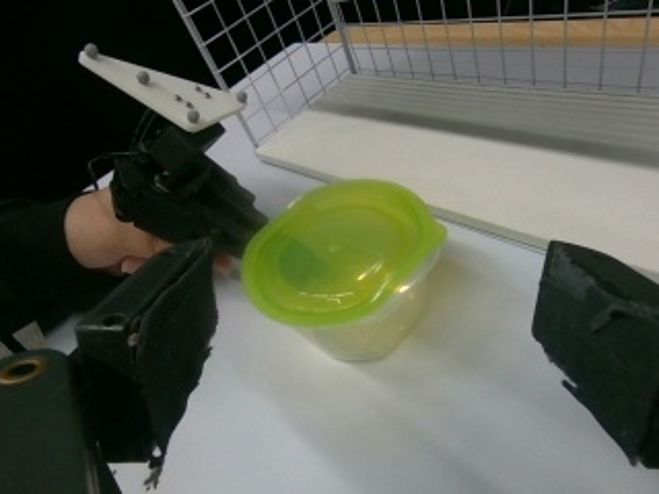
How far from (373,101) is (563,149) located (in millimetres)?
197

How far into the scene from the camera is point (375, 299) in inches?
7.97

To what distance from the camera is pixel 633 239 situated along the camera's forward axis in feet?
0.762

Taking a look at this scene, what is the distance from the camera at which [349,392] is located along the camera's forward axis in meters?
0.243

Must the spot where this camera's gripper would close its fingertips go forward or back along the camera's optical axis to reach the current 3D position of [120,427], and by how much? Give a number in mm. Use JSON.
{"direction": "back", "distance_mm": 45}

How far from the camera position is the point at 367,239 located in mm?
237

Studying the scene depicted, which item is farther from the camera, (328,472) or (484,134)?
(484,134)

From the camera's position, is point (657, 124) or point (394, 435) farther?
point (657, 124)

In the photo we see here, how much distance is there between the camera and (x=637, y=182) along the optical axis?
258mm

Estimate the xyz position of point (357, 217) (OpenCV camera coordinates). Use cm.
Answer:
(1.6, -1.7, 25.2)

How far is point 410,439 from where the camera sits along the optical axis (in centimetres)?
21.4

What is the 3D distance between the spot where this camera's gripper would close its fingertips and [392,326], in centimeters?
13.4

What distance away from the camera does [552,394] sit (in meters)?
0.205

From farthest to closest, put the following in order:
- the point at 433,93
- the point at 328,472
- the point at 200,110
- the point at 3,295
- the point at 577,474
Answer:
the point at 433,93 → the point at 3,295 → the point at 200,110 → the point at 328,472 → the point at 577,474

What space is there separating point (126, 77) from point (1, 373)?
237 mm

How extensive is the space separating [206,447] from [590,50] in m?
0.434

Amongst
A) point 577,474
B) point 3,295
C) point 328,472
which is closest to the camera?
point 577,474

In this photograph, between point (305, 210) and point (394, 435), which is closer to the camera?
point (394, 435)

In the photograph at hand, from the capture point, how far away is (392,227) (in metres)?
0.236

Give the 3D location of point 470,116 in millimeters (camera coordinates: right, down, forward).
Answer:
(115, -107, 365)

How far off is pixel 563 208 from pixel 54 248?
1.118ft

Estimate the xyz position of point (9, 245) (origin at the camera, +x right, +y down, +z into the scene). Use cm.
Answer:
(-23.0, -0.1, 31.9)

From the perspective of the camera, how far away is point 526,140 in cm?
31.8

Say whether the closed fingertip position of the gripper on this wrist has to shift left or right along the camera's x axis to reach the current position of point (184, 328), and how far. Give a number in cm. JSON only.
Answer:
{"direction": "left", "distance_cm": 3.4}

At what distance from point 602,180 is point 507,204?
0.056m

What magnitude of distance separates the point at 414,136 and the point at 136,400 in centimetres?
34.1

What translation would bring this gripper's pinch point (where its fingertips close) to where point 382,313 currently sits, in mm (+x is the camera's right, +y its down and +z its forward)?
(14, 23, 88)
